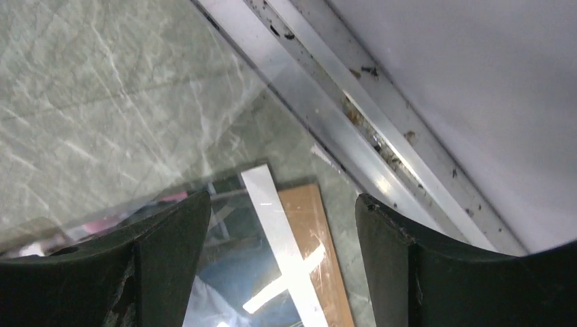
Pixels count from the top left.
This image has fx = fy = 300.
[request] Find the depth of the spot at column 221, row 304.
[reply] approx. 196 millimeters
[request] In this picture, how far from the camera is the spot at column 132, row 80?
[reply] approx. 164 millimeters
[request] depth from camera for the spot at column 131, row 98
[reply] approx. 167 millimeters
